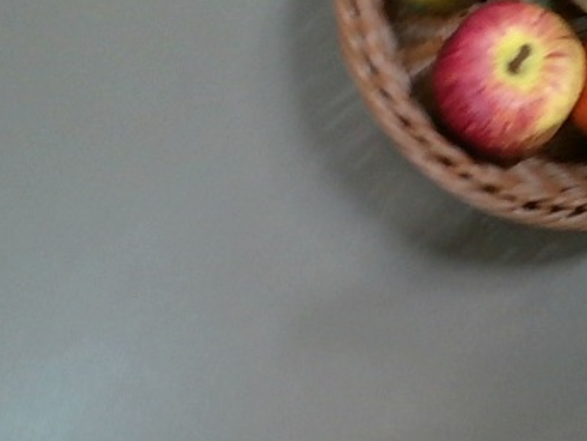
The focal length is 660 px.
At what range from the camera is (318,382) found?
1.216ft

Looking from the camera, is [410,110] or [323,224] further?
[323,224]

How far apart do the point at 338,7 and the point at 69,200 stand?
17.9cm

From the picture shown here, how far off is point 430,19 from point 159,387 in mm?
252

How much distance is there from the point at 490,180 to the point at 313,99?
11.8 cm

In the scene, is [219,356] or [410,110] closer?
[410,110]

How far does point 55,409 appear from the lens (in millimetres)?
370

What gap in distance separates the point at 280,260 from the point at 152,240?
0.072 metres

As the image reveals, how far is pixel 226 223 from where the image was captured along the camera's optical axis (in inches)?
14.89

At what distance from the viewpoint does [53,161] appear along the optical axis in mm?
382

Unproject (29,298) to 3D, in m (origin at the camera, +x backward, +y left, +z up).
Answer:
(-0.376, 0.145, -0.044)

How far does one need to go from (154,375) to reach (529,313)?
21.8 cm

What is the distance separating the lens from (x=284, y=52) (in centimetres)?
38.6

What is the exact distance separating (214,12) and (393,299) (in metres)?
0.189

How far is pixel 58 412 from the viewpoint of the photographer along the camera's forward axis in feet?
1.214

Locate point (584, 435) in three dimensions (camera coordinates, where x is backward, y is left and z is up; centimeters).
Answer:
(-36.7, -17.2, -12.6)

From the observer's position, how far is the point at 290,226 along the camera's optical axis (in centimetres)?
37.8

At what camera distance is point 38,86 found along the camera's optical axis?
38.5 centimetres

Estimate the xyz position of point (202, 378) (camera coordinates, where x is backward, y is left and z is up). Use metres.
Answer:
(-0.371, 0.051, -0.089)

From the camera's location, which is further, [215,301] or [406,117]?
[215,301]

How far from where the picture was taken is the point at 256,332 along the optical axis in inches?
14.69
